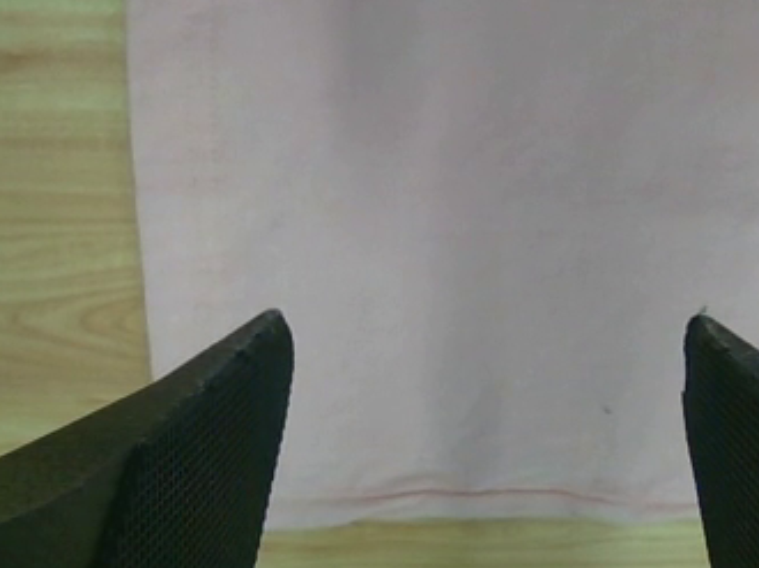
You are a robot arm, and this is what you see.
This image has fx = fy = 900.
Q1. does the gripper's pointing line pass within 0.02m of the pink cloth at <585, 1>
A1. Nope

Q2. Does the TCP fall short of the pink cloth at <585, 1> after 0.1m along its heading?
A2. Yep

